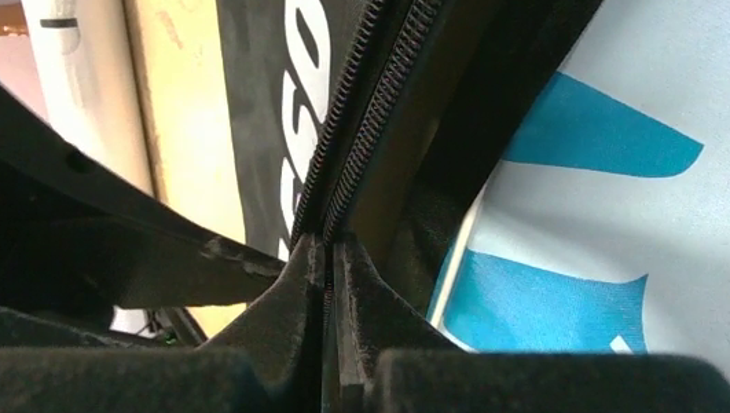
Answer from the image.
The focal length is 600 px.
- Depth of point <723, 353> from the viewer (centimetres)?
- ~12.0 centimeters
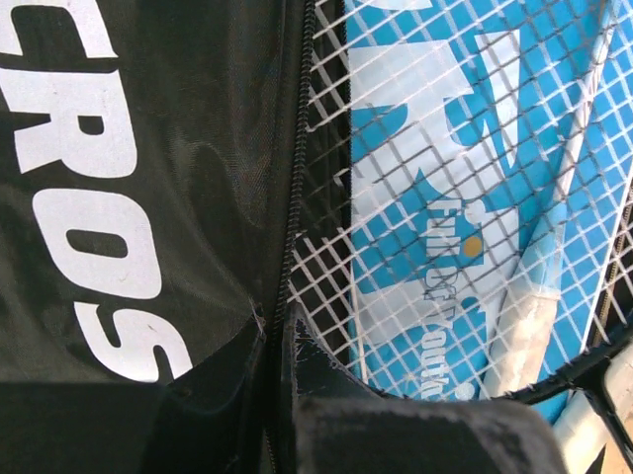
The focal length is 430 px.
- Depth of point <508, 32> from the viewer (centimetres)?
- ~20.8 centimeters
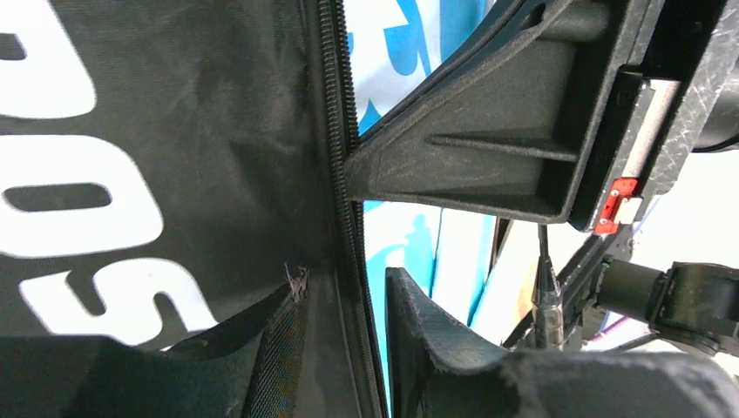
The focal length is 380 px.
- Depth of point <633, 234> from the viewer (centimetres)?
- ~53.0 centimeters
